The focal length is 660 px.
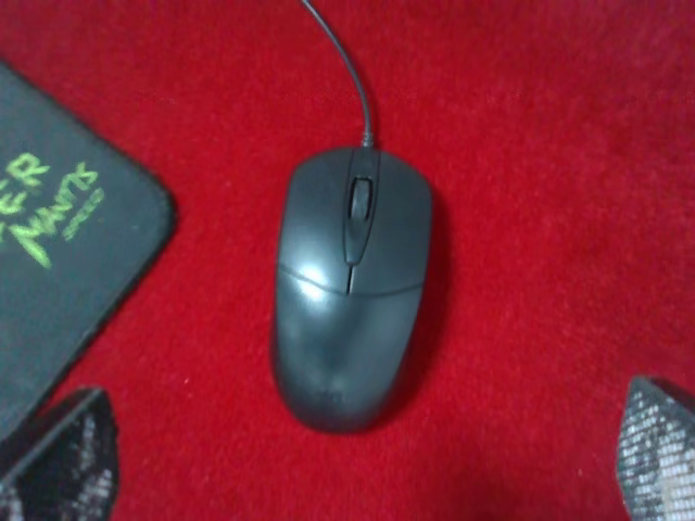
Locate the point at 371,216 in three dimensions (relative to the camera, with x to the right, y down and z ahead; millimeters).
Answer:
(8, -17, 249)

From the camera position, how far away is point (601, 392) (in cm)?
27.5

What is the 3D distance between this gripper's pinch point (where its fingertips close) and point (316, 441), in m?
0.16

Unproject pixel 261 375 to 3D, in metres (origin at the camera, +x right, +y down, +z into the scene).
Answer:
(-0.037, 0.047, 0.272)

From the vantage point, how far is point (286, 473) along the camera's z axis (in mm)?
270

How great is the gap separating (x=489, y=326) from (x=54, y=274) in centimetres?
17.9

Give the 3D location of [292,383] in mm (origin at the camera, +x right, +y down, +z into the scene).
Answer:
(-21, 46, 245)

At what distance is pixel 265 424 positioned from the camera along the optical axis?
0.27 m

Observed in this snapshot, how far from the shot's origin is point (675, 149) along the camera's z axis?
283 millimetres

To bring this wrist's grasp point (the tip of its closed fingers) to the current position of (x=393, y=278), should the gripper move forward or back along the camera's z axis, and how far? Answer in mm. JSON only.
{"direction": "forward", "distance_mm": 121}

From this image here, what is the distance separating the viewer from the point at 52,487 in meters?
0.10

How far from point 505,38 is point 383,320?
0.14m

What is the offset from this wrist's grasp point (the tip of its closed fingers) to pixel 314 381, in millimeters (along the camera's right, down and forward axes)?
(-15, 14, 121)

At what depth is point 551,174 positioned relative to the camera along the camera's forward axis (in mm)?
281

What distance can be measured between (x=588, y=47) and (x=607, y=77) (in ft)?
0.05

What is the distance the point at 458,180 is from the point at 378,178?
0.135 feet

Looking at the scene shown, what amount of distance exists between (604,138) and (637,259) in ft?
0.17

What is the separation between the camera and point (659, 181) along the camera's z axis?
0.28 m

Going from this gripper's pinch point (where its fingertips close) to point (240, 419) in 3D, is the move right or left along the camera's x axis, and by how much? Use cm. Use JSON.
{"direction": "left", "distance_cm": 4.7}

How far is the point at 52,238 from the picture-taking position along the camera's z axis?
0.889 feet

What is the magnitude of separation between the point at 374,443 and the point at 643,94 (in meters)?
0.19

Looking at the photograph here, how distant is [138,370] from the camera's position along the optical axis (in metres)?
0.27
